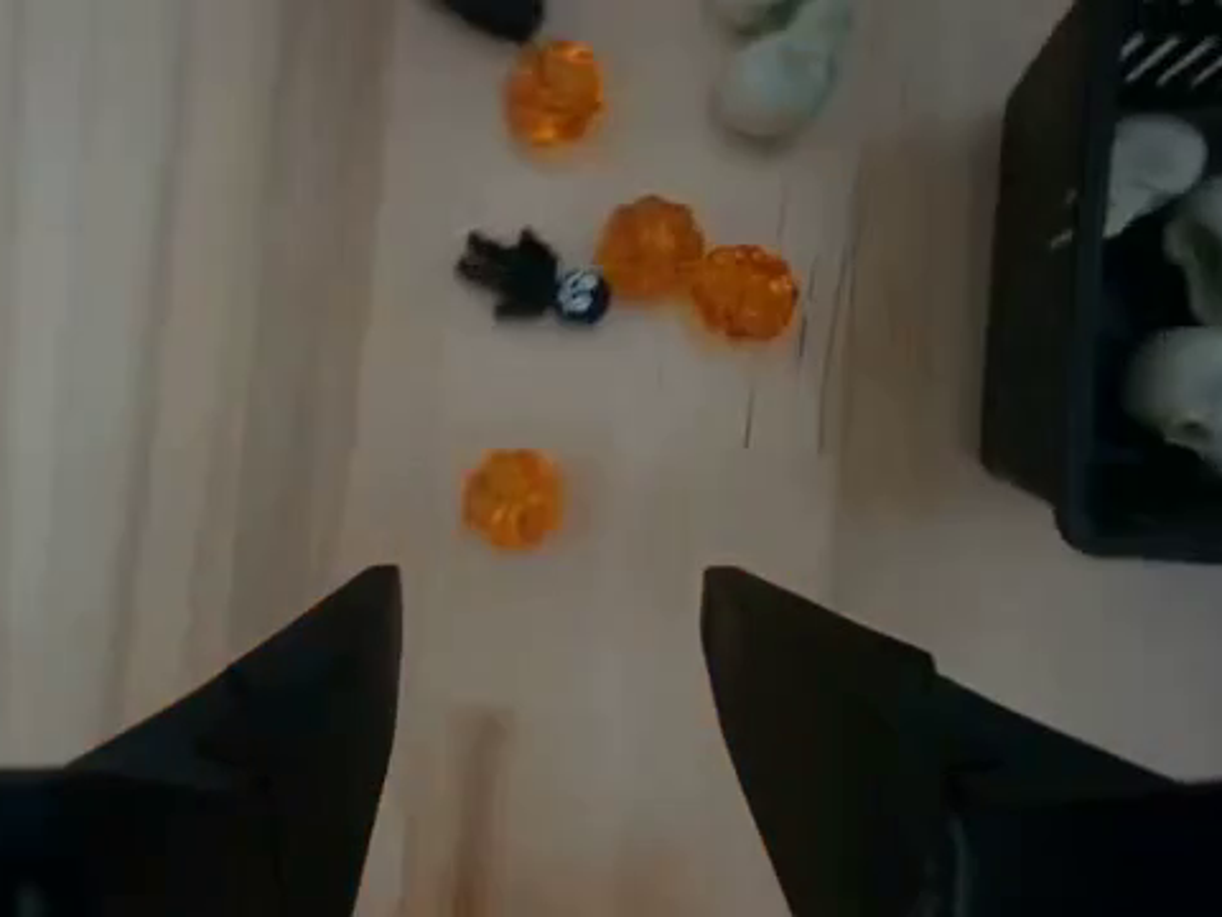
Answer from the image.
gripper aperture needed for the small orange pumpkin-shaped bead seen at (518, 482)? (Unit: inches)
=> 0.9 in
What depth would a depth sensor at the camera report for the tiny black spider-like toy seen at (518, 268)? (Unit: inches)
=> 7.2 in
